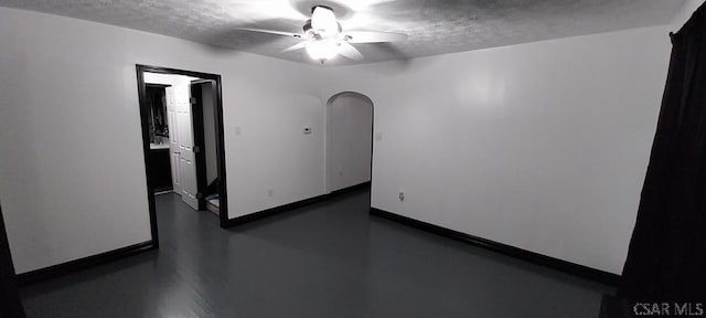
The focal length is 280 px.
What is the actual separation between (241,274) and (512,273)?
2756 millimetres

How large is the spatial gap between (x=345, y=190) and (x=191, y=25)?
386cm

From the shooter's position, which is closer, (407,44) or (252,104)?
(407,44)

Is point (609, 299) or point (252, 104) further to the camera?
point (252, 104)

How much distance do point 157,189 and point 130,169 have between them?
285 cm

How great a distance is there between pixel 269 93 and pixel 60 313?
3108mm

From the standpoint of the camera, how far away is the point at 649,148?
249cm

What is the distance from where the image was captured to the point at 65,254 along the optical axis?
2.70 meters

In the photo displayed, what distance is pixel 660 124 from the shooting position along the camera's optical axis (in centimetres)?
174

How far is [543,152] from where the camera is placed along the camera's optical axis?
3.00m

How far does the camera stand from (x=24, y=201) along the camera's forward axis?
8.14 ft

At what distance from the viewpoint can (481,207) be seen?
3477 mm

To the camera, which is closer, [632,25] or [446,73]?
[632,25]

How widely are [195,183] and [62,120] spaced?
2043 millimetres

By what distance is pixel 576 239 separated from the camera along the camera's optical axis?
2.88m

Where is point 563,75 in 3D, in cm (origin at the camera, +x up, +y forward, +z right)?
(83, 281, 209)

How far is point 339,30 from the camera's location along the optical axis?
6.69 feet

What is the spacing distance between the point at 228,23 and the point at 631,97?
366cm

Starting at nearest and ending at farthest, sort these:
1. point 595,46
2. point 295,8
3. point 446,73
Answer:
point 295,8 → point 595,46 → point 446,73

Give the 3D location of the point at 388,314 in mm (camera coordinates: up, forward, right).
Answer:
(-1256, 2291, 290)

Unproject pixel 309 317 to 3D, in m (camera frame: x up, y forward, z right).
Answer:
(-1.25, 2.23, -0.34)

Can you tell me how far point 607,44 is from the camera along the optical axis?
2.58m

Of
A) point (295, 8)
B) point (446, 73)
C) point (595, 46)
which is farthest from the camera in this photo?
point (446, 73)
